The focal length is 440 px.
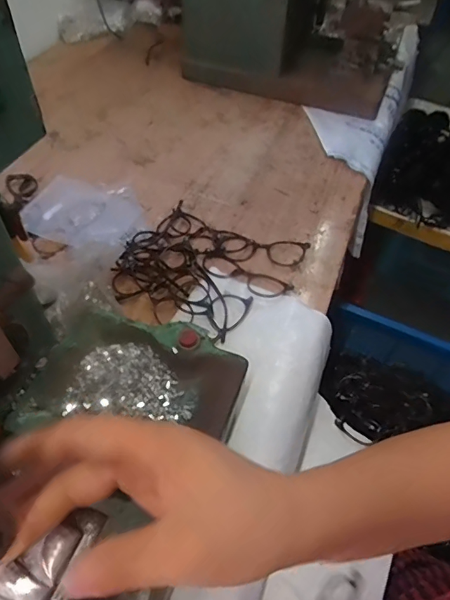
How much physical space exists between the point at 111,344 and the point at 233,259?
0.292 meters

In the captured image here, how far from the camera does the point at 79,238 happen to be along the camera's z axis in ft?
2.339

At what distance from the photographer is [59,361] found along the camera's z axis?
477 mm

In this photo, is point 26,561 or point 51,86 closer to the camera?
point 26,561

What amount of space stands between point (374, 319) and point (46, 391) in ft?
3.862

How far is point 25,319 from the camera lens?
1.384 feet

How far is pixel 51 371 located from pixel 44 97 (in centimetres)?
83.6

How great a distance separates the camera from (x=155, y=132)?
1036 millimetres

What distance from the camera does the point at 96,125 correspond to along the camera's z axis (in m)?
1.011

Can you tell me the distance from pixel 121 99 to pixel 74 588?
117.0 cm

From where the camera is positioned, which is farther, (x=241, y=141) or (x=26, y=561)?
(x=241, y=141)

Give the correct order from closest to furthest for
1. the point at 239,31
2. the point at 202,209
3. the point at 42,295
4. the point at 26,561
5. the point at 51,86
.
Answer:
the point at 26,561, the point at 42,295, the point at 202,209, the point at 51,86, the point at 239,31

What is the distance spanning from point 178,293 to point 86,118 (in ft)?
2.057

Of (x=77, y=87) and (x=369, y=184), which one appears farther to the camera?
(x=369, y=184)

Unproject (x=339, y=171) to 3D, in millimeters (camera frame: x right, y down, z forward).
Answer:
(316, -354, 1203)

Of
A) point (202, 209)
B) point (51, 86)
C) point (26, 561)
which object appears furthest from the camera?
point (51, 86)

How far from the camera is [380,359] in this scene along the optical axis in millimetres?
1488

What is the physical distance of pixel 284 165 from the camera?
1105 millimetres

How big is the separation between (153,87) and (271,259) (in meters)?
0.780

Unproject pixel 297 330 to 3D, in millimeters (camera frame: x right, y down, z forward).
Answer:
(104, 44, 629)

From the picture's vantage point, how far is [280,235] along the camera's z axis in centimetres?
84.7

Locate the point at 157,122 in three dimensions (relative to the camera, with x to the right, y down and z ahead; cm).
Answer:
(-16.7, -44.1, 108.1)

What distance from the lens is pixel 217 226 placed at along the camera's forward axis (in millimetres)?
809
